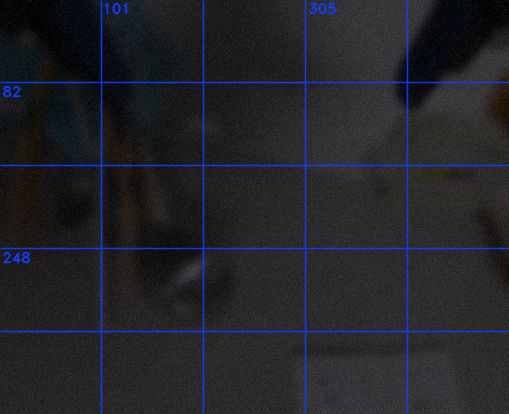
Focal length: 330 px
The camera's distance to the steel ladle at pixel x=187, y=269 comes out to 18.1 centimetres.
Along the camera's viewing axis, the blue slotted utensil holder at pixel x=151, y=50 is 25.9 centimetres out.
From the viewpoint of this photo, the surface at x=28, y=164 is 20.4 centimetres away.
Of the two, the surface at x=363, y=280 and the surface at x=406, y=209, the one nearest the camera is the surface at x=363, y=280.
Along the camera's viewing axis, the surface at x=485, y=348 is 28.4 centimetres out.
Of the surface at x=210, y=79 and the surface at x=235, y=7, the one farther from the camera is the surface at x=210, y=79.
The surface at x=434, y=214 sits 42.9 centimetres from the camera.
